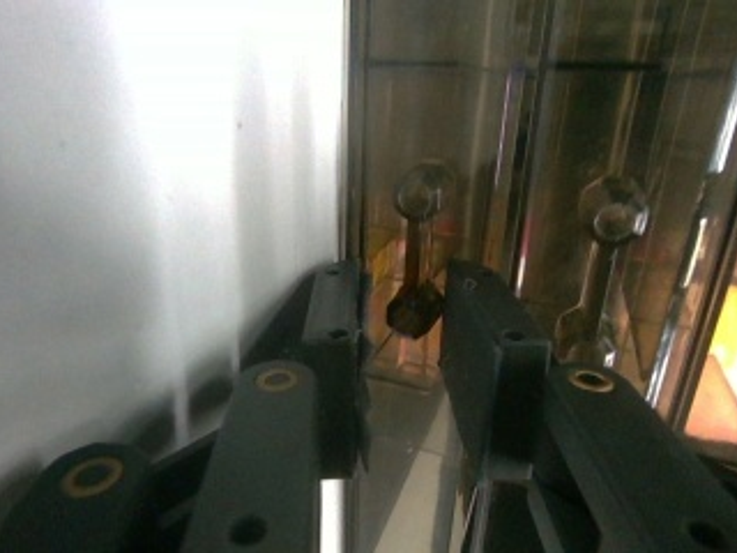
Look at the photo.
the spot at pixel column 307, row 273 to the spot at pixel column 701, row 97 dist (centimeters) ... 7.3
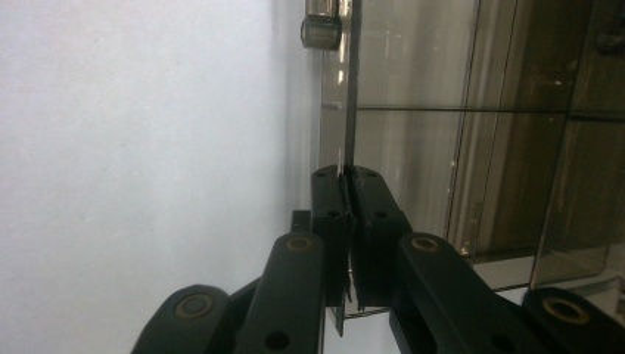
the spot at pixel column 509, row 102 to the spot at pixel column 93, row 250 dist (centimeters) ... 18.3
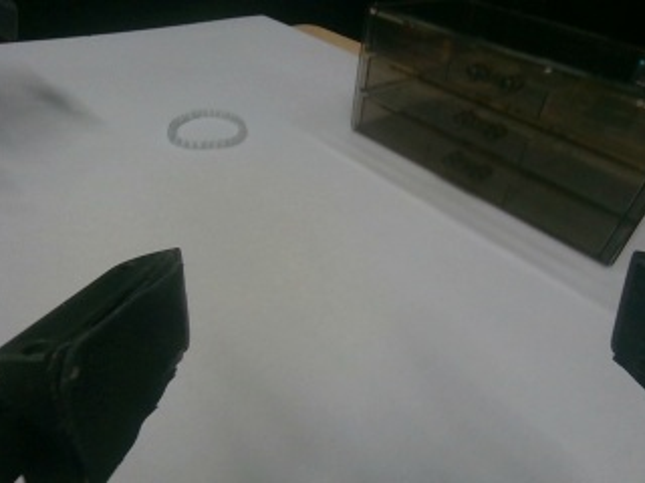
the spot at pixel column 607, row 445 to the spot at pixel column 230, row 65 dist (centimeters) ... 48.0
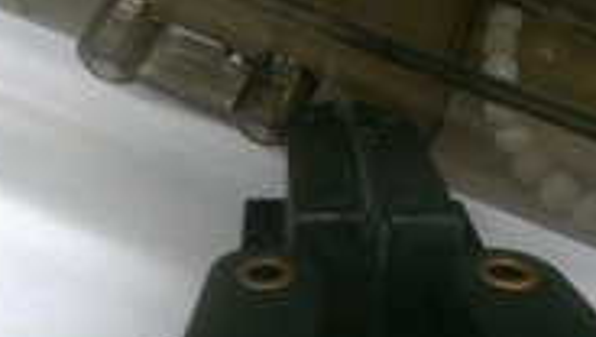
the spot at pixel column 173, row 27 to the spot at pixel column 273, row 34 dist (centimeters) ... 1.5
